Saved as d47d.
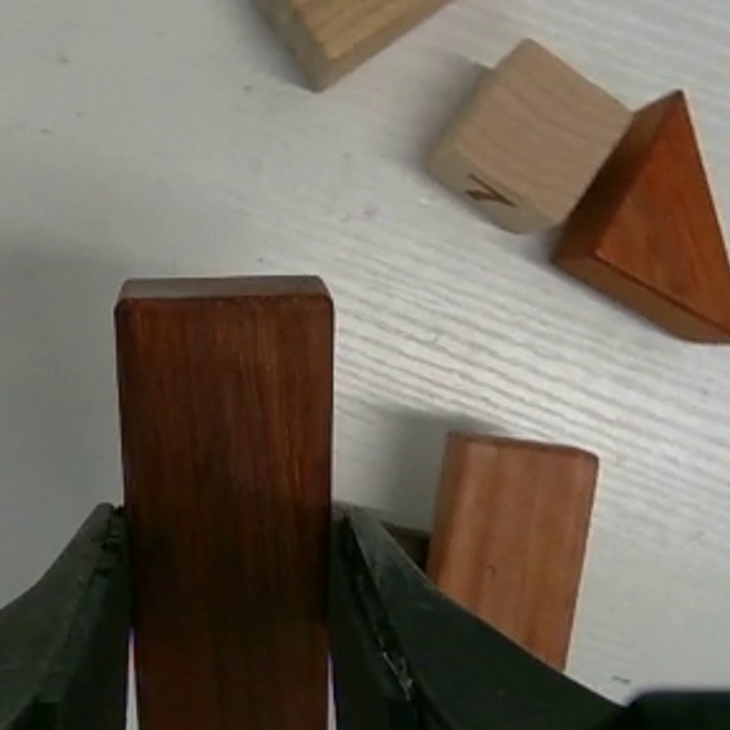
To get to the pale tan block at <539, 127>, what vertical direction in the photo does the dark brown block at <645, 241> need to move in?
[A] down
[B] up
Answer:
B
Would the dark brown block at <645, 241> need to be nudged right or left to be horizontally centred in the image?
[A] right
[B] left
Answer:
B
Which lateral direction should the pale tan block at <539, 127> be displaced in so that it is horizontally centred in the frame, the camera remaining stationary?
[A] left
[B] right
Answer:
A
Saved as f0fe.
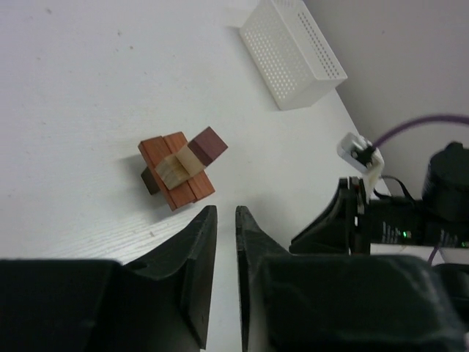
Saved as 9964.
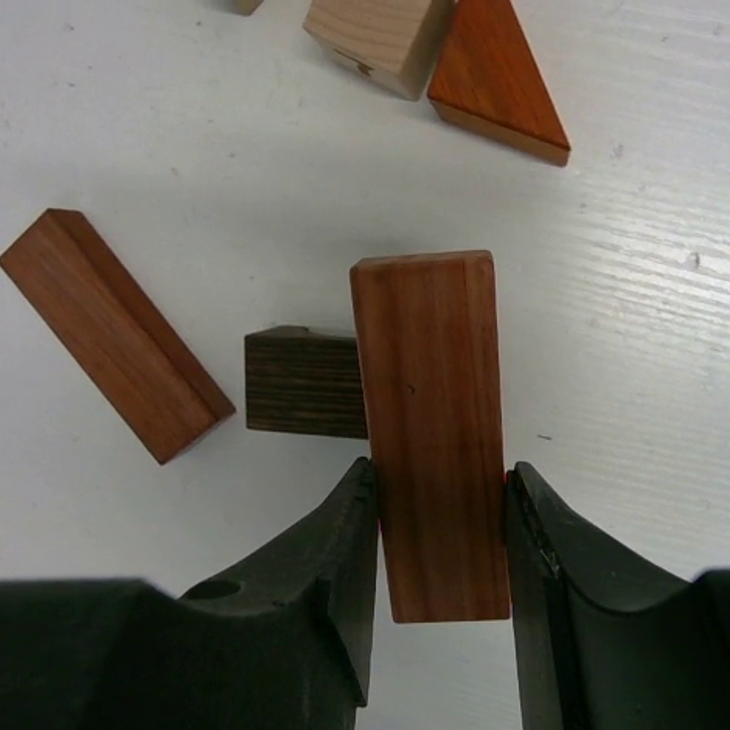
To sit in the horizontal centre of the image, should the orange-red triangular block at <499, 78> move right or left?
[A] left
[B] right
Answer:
A
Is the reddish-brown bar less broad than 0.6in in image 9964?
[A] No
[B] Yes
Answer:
A
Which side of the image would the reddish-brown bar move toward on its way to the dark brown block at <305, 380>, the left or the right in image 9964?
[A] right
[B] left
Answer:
B
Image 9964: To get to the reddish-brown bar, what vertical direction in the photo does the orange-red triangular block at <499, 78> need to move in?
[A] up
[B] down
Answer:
B
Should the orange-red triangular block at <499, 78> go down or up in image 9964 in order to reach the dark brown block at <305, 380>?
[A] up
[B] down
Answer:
B
